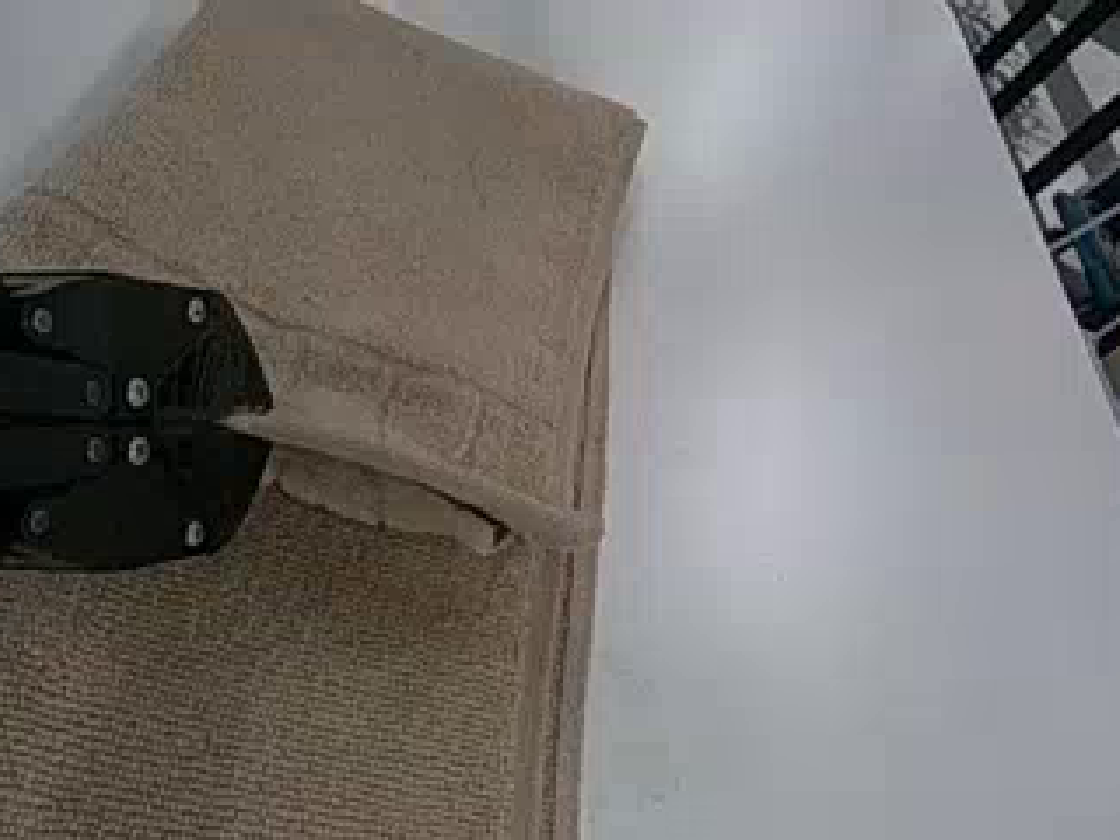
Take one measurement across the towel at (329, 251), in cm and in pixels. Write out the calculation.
Actual size ≈ 18.5 cm
Edges: (72, 151), (590, 353)
Apparent size = √((590 - 72)² + (353 - 151)²) = 556 px
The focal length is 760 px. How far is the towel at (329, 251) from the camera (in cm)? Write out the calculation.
Depth = focal length · actual size / apparent size = 760 · 18.5 / 556 = 25.3 cm
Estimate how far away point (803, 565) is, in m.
0.278
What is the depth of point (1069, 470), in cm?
37.5
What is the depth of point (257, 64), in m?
0.291
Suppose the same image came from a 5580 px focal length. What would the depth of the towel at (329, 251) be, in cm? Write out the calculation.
Depth = focal length · actual size / apparent size = 5580 · 18.5 / 556 = 185.7 cm
